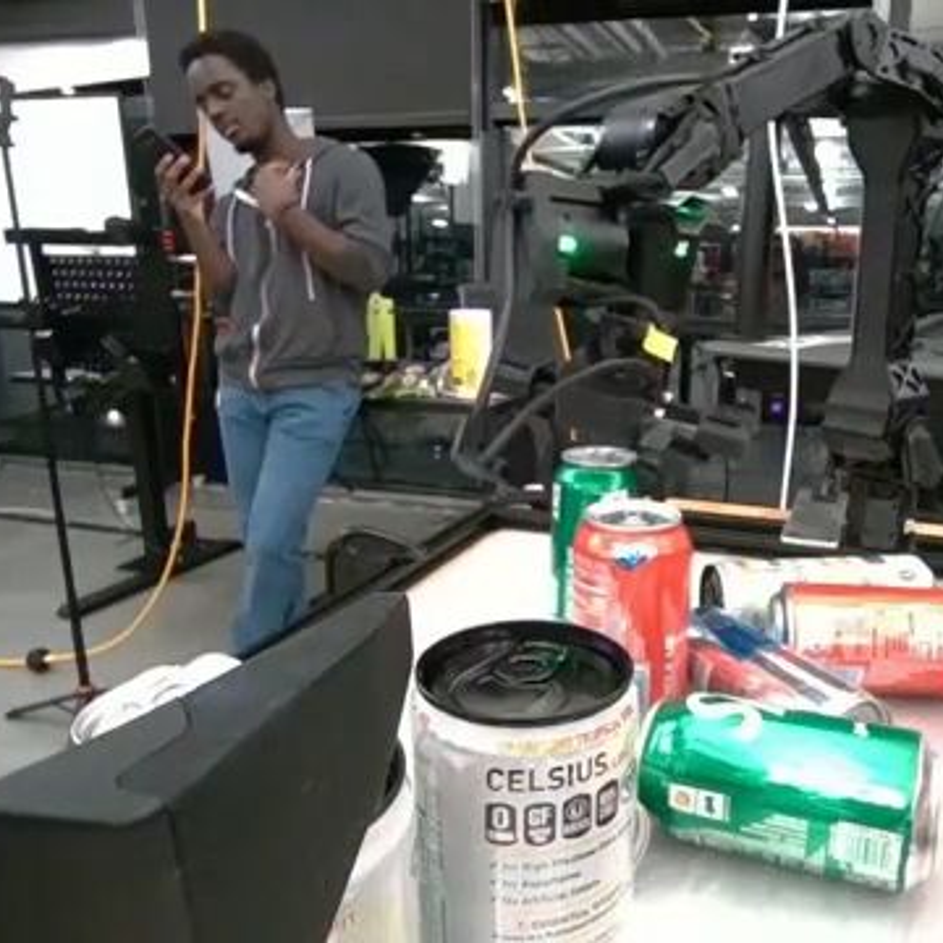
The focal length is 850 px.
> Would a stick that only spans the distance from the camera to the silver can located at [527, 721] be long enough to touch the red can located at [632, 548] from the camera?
No.
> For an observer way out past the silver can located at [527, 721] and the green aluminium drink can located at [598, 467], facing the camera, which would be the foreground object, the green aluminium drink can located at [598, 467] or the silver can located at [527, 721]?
The green aluminium drink can.
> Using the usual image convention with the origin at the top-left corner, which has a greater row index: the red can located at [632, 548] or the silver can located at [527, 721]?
The silver can.
